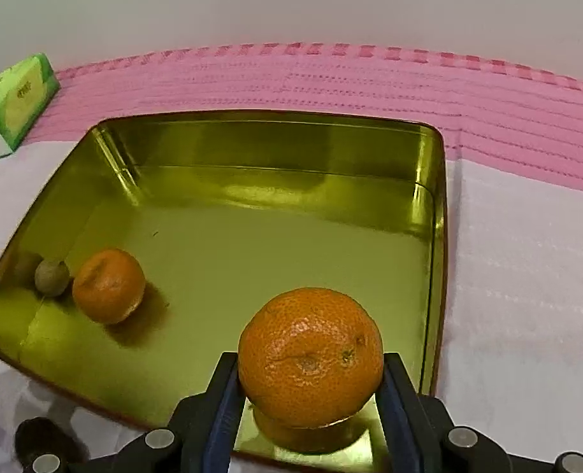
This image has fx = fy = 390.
Q1. What's the extra depth of the spot at column 510, row 65 beyond the spot at column 445, row 423?
a: 23 centimetres
b: 77 centimetres
c: 42 centimetres
A1. a

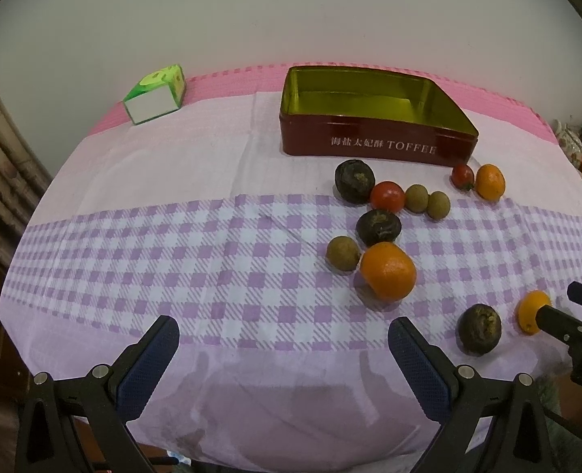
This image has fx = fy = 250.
Q2. What's the extra depth of the spot at column 433, row 182 beyond the spot at column 125, row 332?
a: 5 centimetres
b: 7 centimetres
A2. b

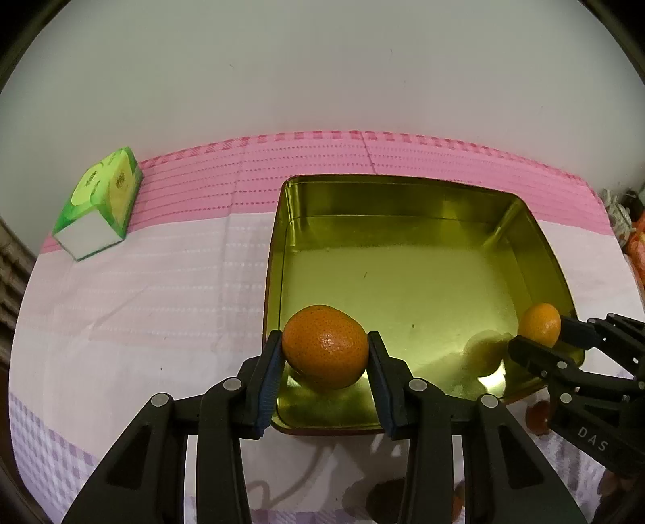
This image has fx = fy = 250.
Q3. What's the extra depth of the spot at column 150, row 150 beyond the spot at column 345, row 338?
a: 12 centimetres
b: 7 centimetres
c: 19 centimetres
A3. c

